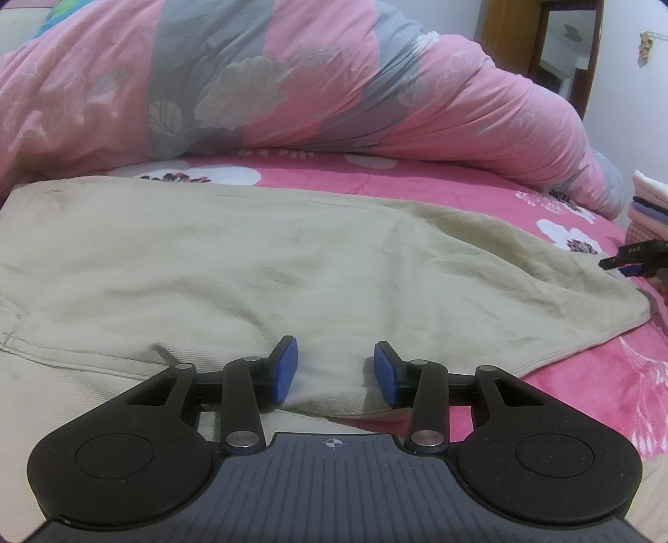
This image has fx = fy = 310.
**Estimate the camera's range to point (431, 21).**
Its depth is about 170 cm.

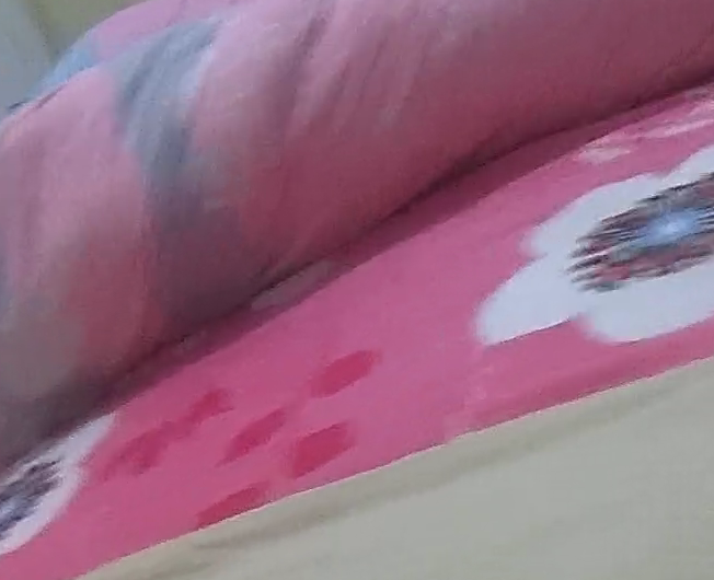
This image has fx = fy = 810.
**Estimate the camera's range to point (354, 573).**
Its depth is about 32 cm.

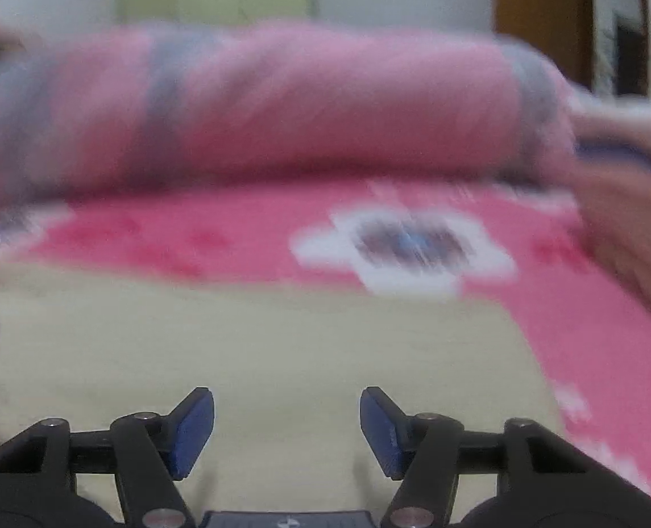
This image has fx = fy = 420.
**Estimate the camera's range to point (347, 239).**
Its depth is about 49 cm.

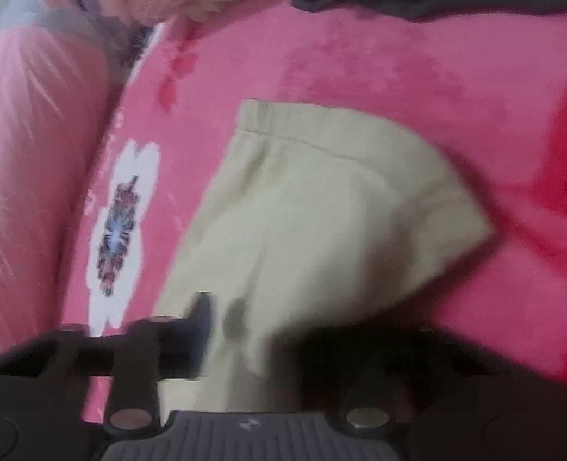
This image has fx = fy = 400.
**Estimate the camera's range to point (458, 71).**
Its depth is about 12 cm.

